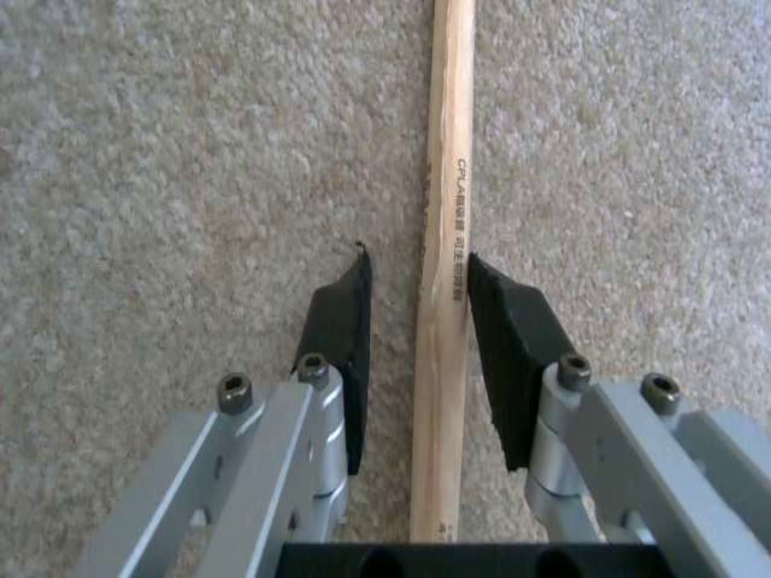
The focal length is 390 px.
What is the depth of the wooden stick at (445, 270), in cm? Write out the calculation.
Physical span ≈ 1.4 cm
Endpoints: (422, 270), (466, 271)
Span in pixels = √((466 − 422)² + (271 − 270)²) = 44 px
Distance = focal length × physical span ÷ span in pixels = 390 × 1.4 ÷ 44 = 12.4 cm
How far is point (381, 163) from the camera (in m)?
0.132
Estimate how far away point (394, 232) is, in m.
0.130
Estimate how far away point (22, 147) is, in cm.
10.3
